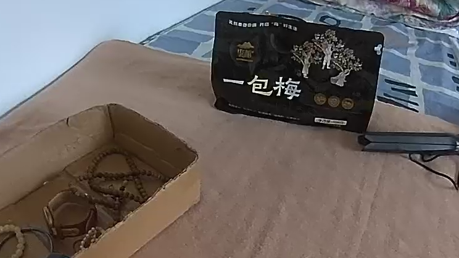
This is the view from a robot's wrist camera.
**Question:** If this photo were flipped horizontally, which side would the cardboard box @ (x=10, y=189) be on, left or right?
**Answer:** Right

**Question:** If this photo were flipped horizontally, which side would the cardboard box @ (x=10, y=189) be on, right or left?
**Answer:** Right

